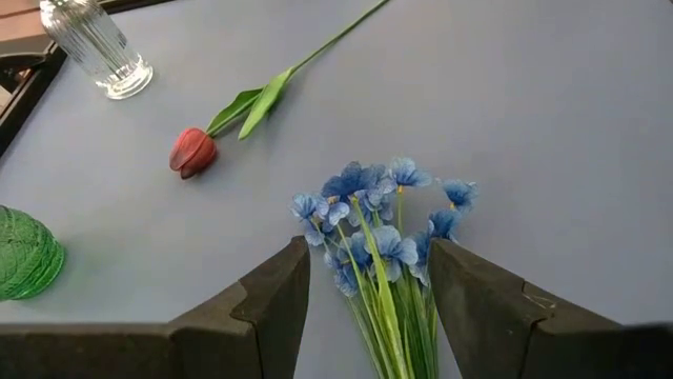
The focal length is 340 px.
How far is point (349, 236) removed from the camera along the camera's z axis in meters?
0.241

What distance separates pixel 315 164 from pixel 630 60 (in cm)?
28.3

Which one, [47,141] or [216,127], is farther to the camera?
[47,141]

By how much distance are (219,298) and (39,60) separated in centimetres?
58.7

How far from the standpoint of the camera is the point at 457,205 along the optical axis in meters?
0.227

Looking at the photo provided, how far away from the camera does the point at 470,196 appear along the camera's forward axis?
0.222m

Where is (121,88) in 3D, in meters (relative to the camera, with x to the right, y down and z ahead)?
(-0.262, -0.124, 0.405)

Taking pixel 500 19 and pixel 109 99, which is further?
pixel 109 99

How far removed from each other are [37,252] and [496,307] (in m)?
0.342

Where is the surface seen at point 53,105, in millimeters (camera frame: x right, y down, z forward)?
(-371, -112, 436)

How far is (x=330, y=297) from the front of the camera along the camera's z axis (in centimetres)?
23.4

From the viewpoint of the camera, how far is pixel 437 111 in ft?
0.984

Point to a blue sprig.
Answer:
(379, 225)

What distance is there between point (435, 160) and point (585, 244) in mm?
116

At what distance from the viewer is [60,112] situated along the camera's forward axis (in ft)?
1.394

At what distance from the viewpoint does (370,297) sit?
209 mm

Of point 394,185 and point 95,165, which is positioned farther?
point 95,165

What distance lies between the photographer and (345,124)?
1.029 feet
